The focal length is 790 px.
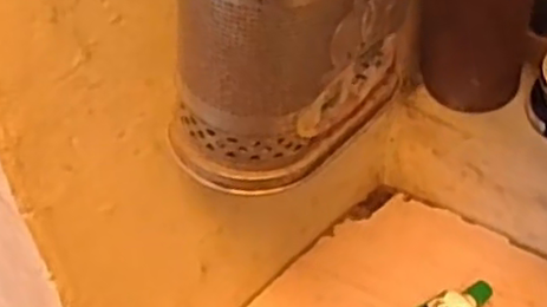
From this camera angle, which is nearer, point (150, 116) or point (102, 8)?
point (102, 8)

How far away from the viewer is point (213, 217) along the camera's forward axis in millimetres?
555

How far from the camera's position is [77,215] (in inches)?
17.50

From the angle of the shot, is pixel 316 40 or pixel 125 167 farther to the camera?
pixel 125 167

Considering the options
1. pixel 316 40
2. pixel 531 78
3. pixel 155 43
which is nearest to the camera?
pixel 316 40

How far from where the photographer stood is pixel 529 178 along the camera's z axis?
0.637m

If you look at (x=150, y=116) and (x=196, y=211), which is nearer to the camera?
(x=150, y=116)

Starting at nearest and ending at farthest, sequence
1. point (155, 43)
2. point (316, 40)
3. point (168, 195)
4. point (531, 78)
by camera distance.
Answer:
point (316, 40), point (155, 43), point (168, 195), point (531, 78)

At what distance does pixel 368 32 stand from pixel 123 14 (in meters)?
0.125

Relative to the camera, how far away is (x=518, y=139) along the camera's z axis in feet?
2.064

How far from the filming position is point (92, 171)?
438 millimetres

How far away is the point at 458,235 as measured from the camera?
2.283ft

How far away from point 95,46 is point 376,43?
0.146m

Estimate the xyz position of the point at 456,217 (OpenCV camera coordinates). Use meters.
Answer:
(0.166, 0.058, 0.714)

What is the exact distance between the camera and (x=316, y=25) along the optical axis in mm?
361

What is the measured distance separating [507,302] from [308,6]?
1.252ft

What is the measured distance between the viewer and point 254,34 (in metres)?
0.353

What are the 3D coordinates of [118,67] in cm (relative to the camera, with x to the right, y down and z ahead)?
(-8.1, -4.5, 41.8)

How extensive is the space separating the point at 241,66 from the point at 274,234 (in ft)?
0.984

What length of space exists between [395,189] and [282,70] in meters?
0.398

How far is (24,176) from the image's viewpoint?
1.320ft

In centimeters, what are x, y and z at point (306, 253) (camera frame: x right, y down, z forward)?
(2.9, 8.7, 69.8)

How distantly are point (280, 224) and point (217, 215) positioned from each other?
0.101m
